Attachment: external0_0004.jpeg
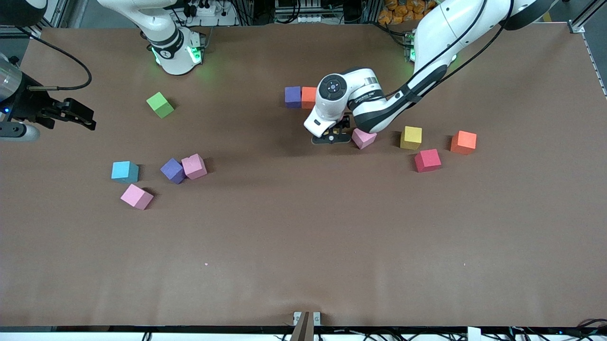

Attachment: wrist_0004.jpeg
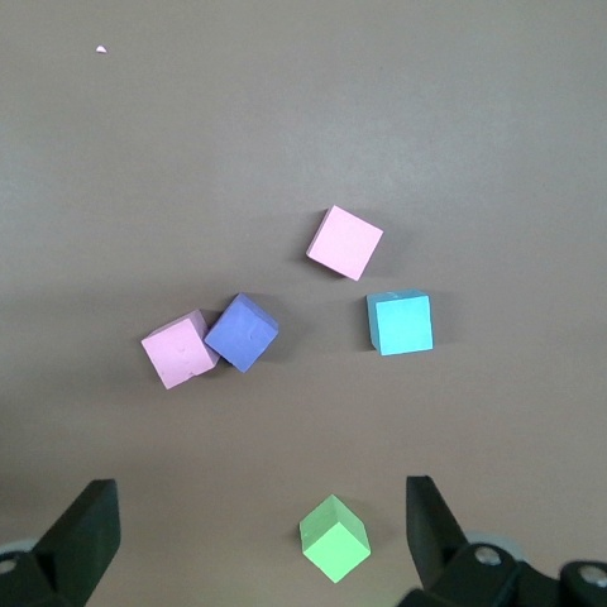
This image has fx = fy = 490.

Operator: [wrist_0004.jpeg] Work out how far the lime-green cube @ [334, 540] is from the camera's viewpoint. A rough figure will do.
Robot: 58 cm.
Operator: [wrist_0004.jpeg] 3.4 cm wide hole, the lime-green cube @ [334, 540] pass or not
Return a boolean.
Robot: False
